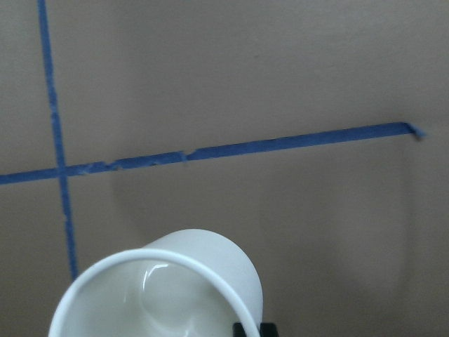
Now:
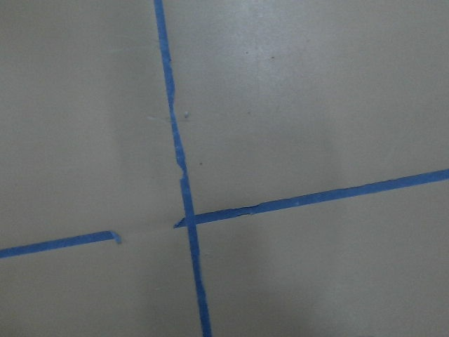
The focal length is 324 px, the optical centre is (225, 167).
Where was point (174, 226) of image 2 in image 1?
out of view
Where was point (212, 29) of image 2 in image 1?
out of view
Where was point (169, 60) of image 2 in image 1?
out of view
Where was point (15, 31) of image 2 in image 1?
out of view
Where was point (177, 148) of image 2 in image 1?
out of view
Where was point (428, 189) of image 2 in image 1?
out of view
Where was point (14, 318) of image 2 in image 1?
[253, 232]
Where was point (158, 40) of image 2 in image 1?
out of view
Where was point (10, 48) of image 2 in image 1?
out of view
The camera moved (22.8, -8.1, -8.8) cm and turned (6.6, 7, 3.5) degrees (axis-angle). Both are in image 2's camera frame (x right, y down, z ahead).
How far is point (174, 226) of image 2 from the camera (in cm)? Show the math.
Same point in image 1: out of view, so can't triangulate
Estimated depth ≈ 34.7 cm
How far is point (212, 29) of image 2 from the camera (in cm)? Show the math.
Same point in image 1: out of view, so can't triangulate
Estimated depth ≈ 36.2 cm
